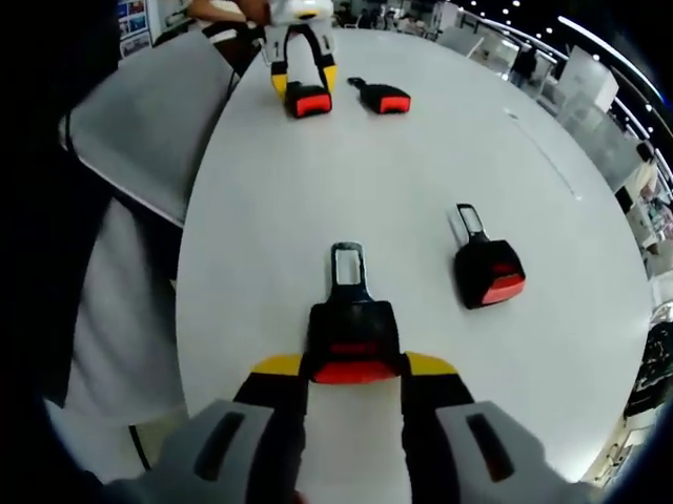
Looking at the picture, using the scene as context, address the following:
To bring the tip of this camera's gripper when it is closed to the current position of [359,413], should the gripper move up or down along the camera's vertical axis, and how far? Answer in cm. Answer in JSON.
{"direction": "down", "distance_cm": 3.5}

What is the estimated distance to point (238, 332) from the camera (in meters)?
0.134

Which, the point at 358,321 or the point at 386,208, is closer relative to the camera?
the point at 358,321

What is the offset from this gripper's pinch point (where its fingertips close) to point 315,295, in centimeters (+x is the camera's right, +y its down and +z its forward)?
(-2.2, -3.6, 2.1)

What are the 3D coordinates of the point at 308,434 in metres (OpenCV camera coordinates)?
(-0.022, 0.112, 0.107)

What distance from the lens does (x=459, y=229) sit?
0.568 feet

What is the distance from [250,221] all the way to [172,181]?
4.90 inches

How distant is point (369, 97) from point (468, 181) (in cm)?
17.3

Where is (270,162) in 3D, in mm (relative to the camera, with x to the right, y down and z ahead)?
(-73, -96, 202)

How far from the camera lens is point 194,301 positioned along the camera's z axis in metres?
0.141

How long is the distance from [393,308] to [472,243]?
0.254ft

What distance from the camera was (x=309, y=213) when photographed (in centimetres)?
17.5

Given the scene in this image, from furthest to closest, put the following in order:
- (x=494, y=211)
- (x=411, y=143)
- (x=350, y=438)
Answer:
(x=411, y=143) → (x=494, y=211) → (x=350, y=438)

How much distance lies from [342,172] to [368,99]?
153mm

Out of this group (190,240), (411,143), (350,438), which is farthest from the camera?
(411,143)

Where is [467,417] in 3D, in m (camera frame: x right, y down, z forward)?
(0.041, 0.053, 0.050)

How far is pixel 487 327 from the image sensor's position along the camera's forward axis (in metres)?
0.137

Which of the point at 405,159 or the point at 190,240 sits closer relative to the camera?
the point at 190,240

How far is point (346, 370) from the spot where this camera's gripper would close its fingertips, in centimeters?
2.2

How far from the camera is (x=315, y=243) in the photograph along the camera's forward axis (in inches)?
6.44

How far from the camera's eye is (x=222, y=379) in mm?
119

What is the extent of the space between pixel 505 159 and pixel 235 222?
0.346 meters

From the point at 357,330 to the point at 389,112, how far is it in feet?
0.898

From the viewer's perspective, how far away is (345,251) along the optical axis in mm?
160

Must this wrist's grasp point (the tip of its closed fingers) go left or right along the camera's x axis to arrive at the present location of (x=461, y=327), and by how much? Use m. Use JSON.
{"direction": "right", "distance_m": 0.080}

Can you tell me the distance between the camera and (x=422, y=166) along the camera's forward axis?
20.6 cm
